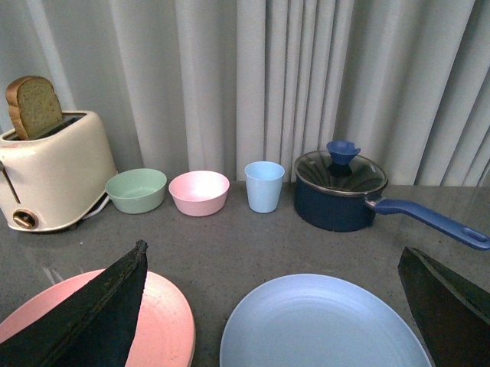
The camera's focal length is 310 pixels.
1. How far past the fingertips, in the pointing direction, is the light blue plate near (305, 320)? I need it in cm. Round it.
About 17 cm
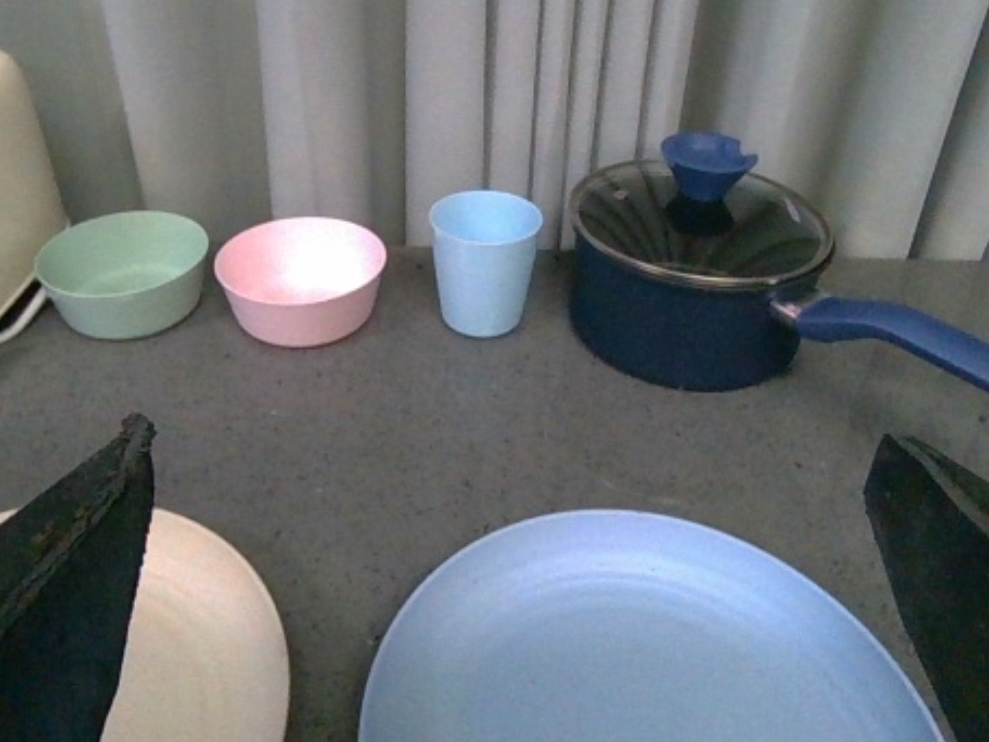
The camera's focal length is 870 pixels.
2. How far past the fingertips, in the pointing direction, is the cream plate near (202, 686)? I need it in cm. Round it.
About 14 cm
